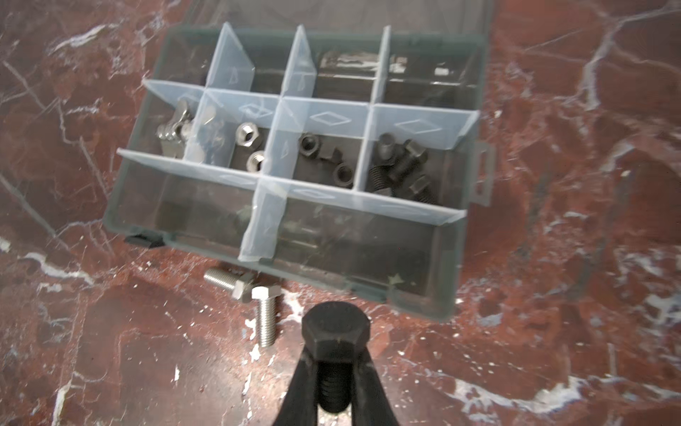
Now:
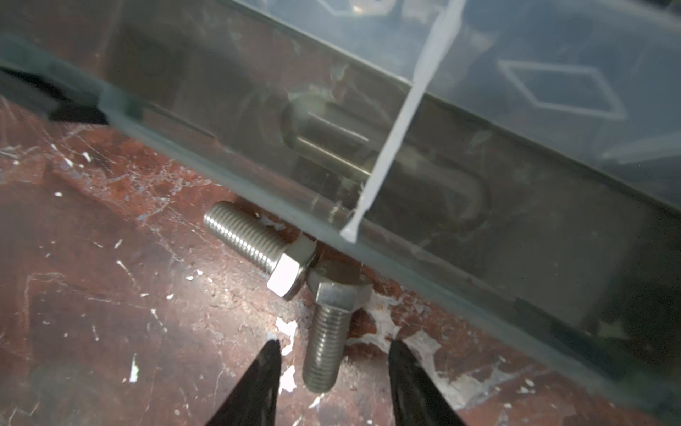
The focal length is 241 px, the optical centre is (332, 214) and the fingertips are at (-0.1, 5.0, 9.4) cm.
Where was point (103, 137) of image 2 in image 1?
[155, 252]
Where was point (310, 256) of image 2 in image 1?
[251, 278]
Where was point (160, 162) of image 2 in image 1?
[183, 256]
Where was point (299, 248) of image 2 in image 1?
[245, 276]
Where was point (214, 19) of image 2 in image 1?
[202, 188]
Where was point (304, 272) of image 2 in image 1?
[249, 288]
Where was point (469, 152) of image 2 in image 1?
[315, 216]
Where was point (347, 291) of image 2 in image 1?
[264, 288]
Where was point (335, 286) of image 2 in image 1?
[258, 288]
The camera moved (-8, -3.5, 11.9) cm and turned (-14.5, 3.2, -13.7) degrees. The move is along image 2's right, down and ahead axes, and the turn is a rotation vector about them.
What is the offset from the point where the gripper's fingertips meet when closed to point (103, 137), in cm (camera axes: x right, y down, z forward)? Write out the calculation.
In image 1: (155, 252)
Lens distortion: small, but non-square pixels can throw off triangulation
Depth by eye ~ 12.4 cm
Right of the camera ~ -11.8 cm
Down from the camera ~ -3.7 cm
Offset = (right, down, depth) - fingertips = (-11.8, -3.7, 12.4) - (-0.1, 5.0, 9.4) = (-11.7, -8.7, 3.0) cm
Between the fingers? no
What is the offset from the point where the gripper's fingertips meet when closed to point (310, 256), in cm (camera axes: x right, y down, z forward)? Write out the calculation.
In image 1: (251, 278)
Lens distortion: small
With the camera's turn undone = (251, 278) rotated by (14.5, -3.2, 13.7) degrees = (232, 194)
Disparity in x = 232 - 310 = -78 px
Pixels from centre = 232 - 332 = -100 px
Depth = (focal length * move right - pixels from centre * move ahead) / disparity = (241 * (-8) - (-100) * 11.9) / (-78) = (-1928 - (-1190)) / (-78) = -738 / (-78) = 9.5 cm
Right of the camera ~ -0.8 cm
Down from the camera ~ 1.5 cm
Offset = (right, down, depth) - fingertips = (-0.8, 1.5, 9.5) - (-0.1, 5.0, 9.4) = (-0.7, -3.5, 0.1) cm
Between the fingers? no
